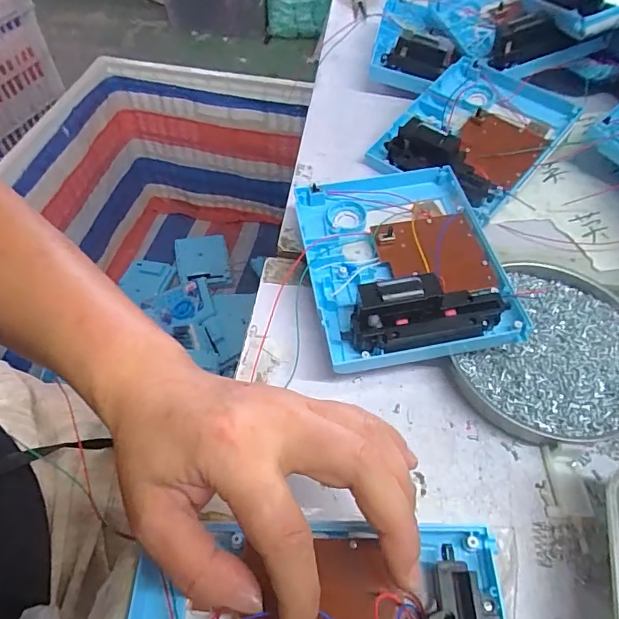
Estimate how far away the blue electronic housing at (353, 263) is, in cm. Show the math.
Edges: (312, 294), (496, 257)
Physical span ≈ 13.6 cm
Span in the image = √((496 - 312)² + (294 - 257)²) = 188 px
Focal length ≈ 460 px
Depth = focal length · physical span / span in the image = 460 · 13.6 / 188 = 33.3 cm
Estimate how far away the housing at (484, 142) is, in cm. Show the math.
Edges: (365, 160), (579, 108)
Physical span ≈ 20.4 cm
Span in the image = √((579 - 365)² + (160 - 108)²) = 220 px
Depth = focal length · physical span / span in the image = 460 · 20.4 / 220 = 42.7 cm
